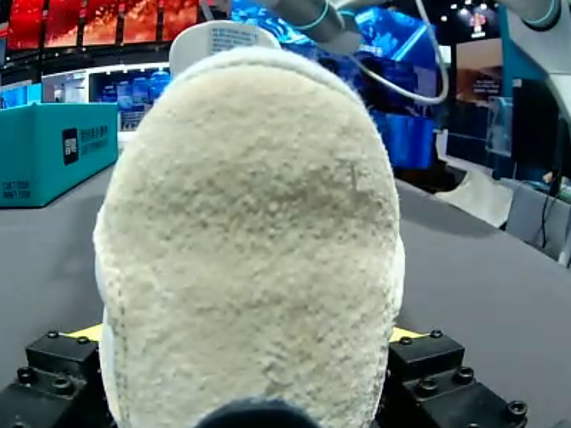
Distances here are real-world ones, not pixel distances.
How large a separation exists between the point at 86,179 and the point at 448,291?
1.827 ft

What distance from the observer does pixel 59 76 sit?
3811mm

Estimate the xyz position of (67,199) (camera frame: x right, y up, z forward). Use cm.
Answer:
(-30.7, 2.0, 34.9)

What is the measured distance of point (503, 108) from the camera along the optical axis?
1799mm

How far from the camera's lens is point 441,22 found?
3.776 metres

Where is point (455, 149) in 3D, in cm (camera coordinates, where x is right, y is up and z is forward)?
(261.0, 95.9, 402.1)

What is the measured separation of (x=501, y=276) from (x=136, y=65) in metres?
5.440

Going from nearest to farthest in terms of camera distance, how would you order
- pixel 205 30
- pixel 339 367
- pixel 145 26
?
pixel 339 367, pixel 205 30, pixel 145 26

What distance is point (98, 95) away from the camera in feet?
13.726

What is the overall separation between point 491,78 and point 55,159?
4838 millimetres

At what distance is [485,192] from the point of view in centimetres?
172.2

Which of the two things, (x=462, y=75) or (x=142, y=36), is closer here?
(x=462, y=75)

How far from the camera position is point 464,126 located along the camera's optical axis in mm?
3852

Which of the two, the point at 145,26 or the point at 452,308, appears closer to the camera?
the point at 452,308

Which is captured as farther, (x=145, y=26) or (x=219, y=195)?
(x=145, y=26)

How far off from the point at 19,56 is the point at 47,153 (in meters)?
6.018

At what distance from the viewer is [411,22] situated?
2.391m

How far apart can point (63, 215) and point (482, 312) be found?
1.414ft

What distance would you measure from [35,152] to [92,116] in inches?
7.86

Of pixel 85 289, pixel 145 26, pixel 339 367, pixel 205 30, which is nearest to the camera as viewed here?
pixel 339 367

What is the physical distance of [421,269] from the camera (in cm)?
23.6

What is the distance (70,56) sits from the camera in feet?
12.276

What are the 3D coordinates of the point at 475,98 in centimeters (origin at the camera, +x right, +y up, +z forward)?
(286.3, 168.4, 361.1)
